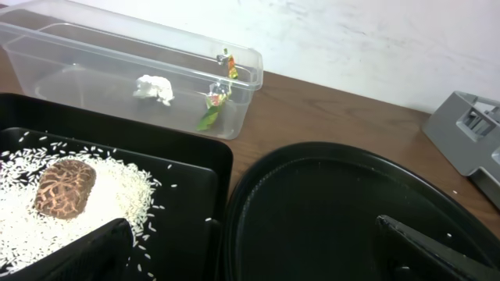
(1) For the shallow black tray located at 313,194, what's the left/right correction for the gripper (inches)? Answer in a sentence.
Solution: With respect to the gripper tips, the lateral displacement of the shallow black tray located at 313,194 is 3.2 inches right.
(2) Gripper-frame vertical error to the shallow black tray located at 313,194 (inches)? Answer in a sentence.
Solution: The gripper's vertical error to the shallow black tray located at 313,194, expressed in its own frame, is 5.3 inches down.
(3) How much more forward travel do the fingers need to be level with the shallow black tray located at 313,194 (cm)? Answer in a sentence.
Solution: To be level with the shallow black tray located at 313,194, the gripper must still advance 19.5 centimeters.
